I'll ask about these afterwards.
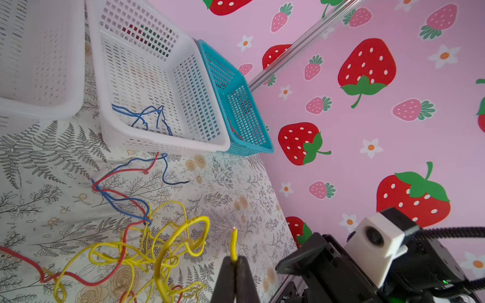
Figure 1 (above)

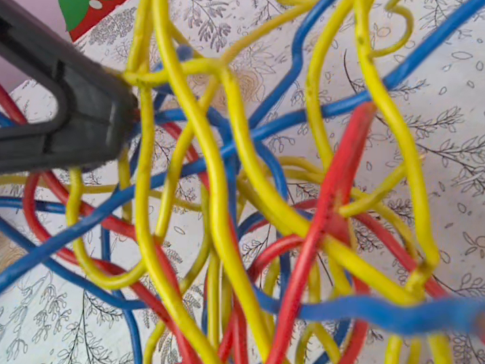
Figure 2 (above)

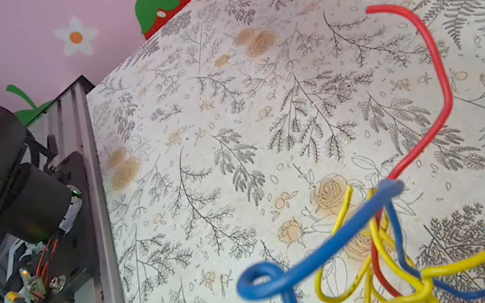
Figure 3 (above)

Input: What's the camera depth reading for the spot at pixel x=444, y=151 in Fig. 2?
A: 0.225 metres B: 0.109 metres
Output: A: 0.225 metres
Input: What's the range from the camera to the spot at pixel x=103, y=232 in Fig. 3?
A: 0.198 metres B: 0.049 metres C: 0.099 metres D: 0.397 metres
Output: D: 0.397 metres
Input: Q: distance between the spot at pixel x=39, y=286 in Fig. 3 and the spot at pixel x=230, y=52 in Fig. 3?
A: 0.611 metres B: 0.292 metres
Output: B: 0.292 metres
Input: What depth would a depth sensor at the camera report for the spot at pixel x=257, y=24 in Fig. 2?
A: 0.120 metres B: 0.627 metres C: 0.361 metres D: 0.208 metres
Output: C: 0.361 metres
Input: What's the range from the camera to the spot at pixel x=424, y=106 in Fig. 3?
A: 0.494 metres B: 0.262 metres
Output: B: 0.262 metres
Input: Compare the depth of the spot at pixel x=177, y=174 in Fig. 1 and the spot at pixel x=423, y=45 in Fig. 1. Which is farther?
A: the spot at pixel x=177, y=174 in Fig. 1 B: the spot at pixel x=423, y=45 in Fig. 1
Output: B: the spot at pixel x=423, y=45 in Fig. 1
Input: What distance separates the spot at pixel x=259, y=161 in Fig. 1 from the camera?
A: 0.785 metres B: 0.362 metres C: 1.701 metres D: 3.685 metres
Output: A: 0.785 metres
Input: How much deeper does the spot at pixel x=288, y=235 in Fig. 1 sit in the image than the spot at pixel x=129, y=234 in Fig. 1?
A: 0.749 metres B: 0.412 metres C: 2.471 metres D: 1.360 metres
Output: B: 0.412 metres
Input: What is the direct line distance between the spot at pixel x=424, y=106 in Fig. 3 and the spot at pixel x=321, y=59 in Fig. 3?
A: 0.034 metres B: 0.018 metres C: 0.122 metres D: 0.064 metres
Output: C: 0.122 metres
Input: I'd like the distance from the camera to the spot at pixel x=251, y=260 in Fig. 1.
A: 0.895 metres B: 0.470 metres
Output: B: 0.470 metres
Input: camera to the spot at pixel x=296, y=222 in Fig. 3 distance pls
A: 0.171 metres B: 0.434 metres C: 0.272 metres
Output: C: 0.272 metres
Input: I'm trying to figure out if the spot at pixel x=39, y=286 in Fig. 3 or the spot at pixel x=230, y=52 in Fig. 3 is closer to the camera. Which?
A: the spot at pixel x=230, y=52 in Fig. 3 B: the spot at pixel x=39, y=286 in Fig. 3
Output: B: the spot at pixel x=39, y=286 in Fig. 3
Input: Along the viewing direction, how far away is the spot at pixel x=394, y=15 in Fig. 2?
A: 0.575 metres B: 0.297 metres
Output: B: 0.297 metres
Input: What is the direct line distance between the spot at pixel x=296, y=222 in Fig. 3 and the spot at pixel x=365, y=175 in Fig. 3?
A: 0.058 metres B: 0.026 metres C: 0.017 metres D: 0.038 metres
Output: A: 0.058 metres
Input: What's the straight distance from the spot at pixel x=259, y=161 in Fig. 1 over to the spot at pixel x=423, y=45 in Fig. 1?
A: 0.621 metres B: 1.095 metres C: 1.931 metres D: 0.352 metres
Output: A: 0.621 metres
